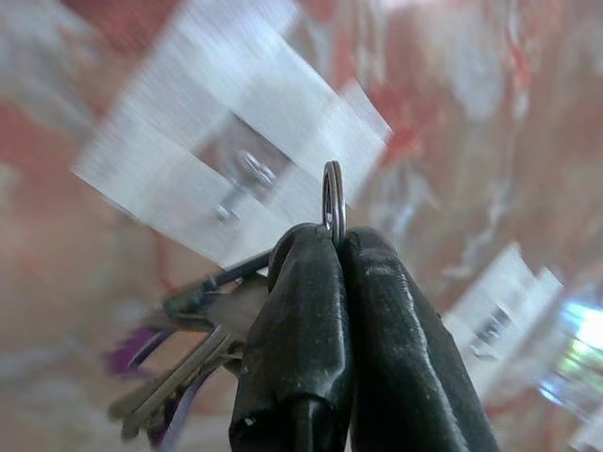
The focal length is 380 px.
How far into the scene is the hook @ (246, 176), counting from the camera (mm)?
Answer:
Maybe 159 millimetres.
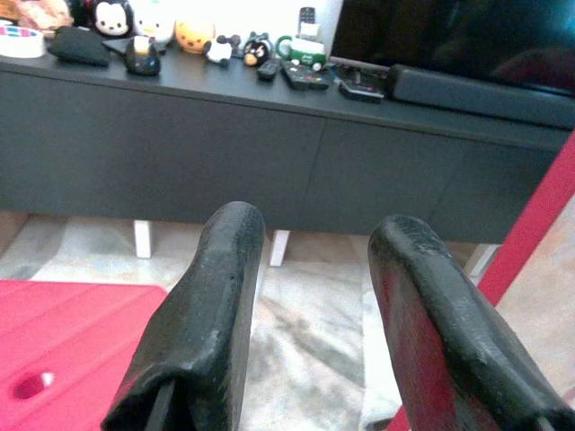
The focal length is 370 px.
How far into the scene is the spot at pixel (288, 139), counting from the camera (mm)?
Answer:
Maybe 832 millimetres.
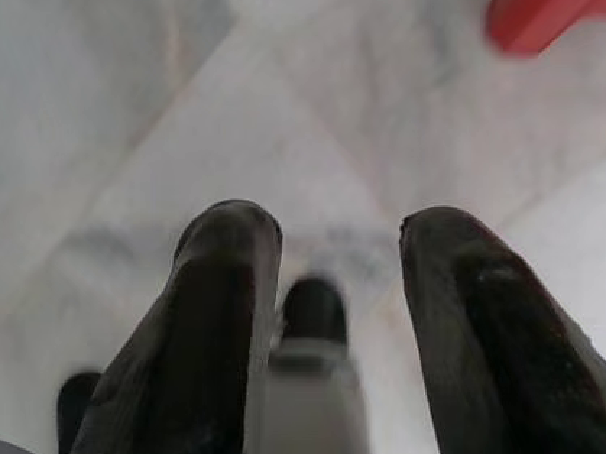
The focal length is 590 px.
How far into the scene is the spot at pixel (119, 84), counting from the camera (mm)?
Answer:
Maybe 681 millimetres.
